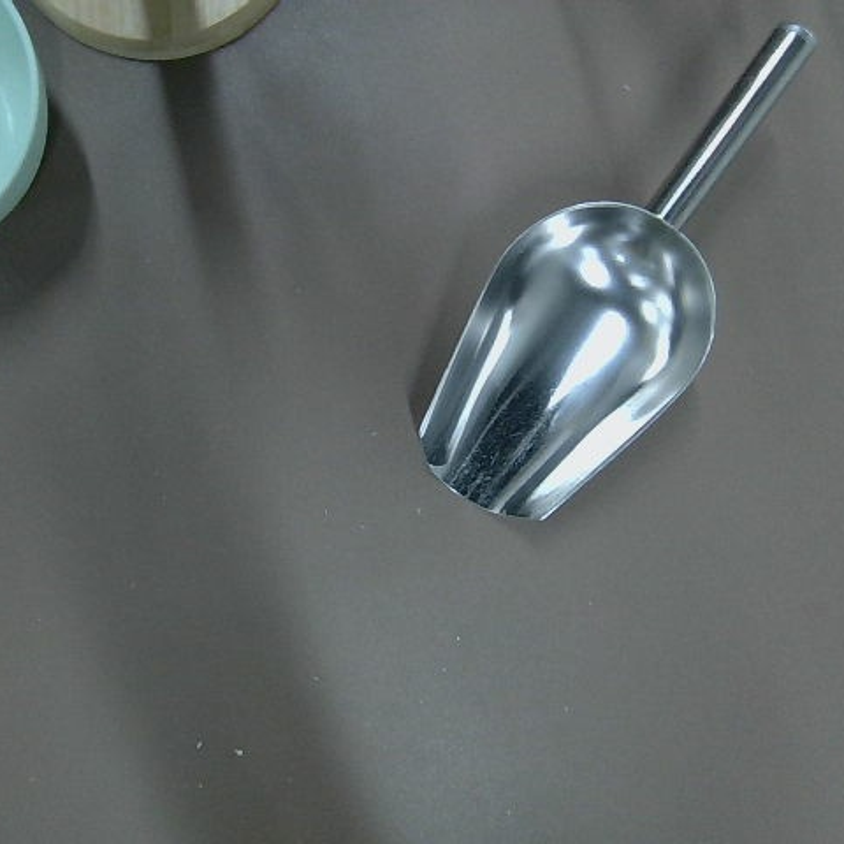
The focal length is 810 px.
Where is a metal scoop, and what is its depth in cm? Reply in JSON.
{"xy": [589, 326], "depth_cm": 36.3}
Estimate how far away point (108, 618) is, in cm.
39.0
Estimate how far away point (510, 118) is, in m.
0.388
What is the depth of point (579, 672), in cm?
38.8
